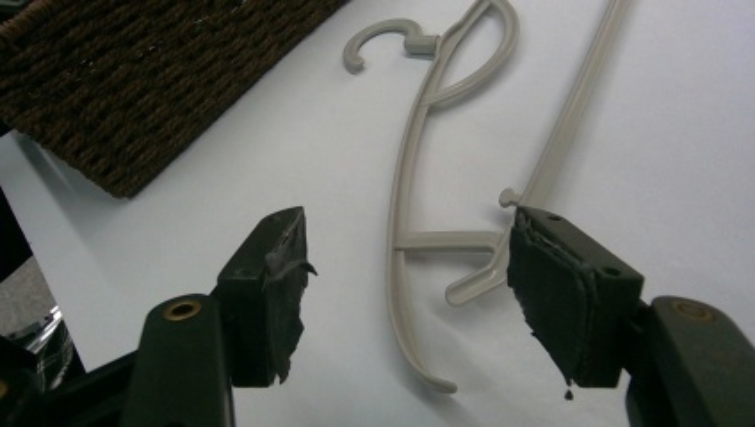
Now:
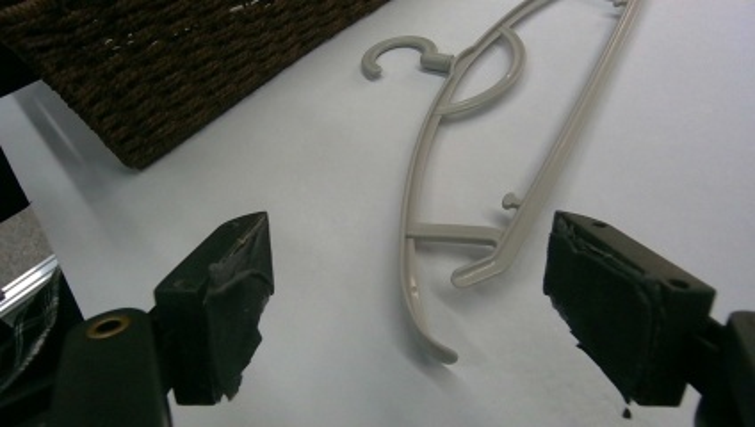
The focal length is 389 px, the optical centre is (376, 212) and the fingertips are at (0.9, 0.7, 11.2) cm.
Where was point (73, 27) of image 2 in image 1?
[28, 65]
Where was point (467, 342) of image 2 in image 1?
[470, 365]
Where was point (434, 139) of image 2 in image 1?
[422, 133]
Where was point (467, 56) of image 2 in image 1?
[454, 33]
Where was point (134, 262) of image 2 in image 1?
[135, 294]
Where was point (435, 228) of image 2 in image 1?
[426, 237]
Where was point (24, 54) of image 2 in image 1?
out of view
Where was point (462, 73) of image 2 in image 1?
[449, 54]
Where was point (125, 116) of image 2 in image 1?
[102, 148]
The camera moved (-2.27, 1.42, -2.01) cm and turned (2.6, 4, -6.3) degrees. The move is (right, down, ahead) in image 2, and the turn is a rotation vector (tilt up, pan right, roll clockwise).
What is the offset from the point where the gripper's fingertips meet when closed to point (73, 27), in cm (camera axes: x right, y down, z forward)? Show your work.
In image 1: (28, 65)
Lens distortion: small
Corrected for the turn = (28, 65) rotated by (-2.6, -4, 6.3) degrees = (2, 36)
Parallax in x = 2 - 73 = -71 px
Pixels from centre = 2 - 376 = -374 px
Depth = (focal length * move right - pixels from centre * move ahead) / parallax = (389 * (-2.27) - (-374) * (-2.01)) / (-71) = (-883.03 - 751.74) / (-71) = -1634.77 / (-71) = 23.0 cm
Right of the camera ~ -18.1 cm
Down from the camera ~ -11.2 cm
From the fingertips = (right, down, depth) - fingertips = (-18.1, -11.2, 23.0) - (0.9, 0.7, 11.2) = (-19.0, -11.9, 11.8) cm
Between the fingers? no
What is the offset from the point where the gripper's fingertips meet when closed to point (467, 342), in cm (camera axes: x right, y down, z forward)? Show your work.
In image 1: (470, 365)
Lens distortion: small
Corrected for the turn = (470, 365) rotated by (-2.6, -4, 6.3) degrees = (425, 392)
Parallax in y = 392 - 342 = 50 px
Pixels from centre = 392 - 212 = 180 px
Depth = (focal length * move down - pixels from centre * move ahead) / parallax = (389 * 1.42 - 180 * (-2.01)) / 50 = (552.38 - (-361.8)) / 50 = 914.18 / 50 = 18.3 cm
Right of the camera = (x - centre x) * depth / focal length = (467 - 376) * 18.3 / 389 = 4.3 cm
Down from the camera = (y - centre y) * depth / focal length = (342 - 212) * 18.3 / 389 = 6.1 cm
From the fingertips = (right, down, depth) - fingertips = (4.3, 6.1, 18.3) - (0.9, 0.7, 11.2) = (3.4, 5.4, 7.1) cm
Between the fingers? no
